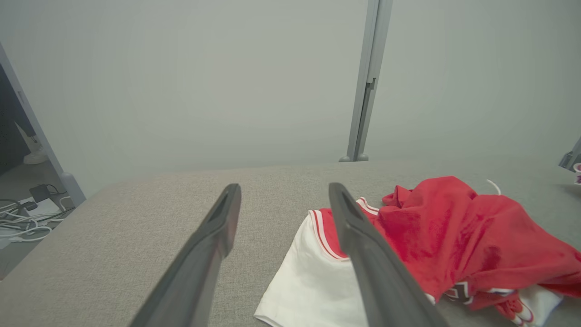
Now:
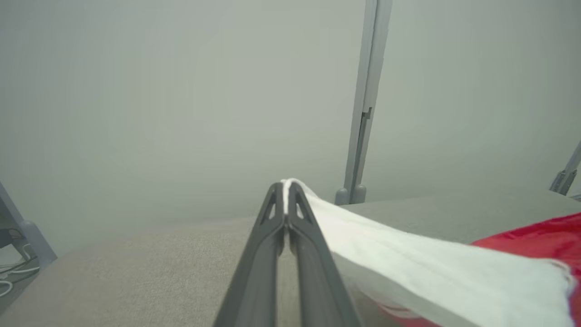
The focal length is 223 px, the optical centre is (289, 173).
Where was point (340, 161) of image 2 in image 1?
[343, 128]
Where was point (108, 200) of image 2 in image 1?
[136, 156]
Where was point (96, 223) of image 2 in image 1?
[126, 176]
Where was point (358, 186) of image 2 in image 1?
[361, 155]
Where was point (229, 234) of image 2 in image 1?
[240, 174]
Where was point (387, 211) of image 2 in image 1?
[377, 164]
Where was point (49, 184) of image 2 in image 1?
[85, 138]
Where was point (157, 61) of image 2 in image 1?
[180, 29]
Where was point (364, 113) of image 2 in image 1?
[368, 84]
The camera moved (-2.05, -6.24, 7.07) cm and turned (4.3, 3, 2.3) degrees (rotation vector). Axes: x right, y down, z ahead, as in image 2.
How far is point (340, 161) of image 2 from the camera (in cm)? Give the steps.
In image 1: (343, 128)
Lens distortion: small
Corrected for the turn = (343, 128) rotated by (-4.3, -3, -2.3) degrees = (329, 144)
Disparity in y = 144 - 161 = -17 px
Pixels from centre = 144 - 173 = -29 px
Depth = (focal length * move down - pixels from centre * move ahead) / disparity = (223 * (-6.24) - (-29) * 7.07) / (-17) = (-1391.52 - (-205.03)) / (-17) = -1186.49 / (-17) = 69.8 cm
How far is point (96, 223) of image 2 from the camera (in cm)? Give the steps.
In image 1: (126, 176)
Lens distortion: too large to triangulate
Depth by eye ~ 65.4 cm
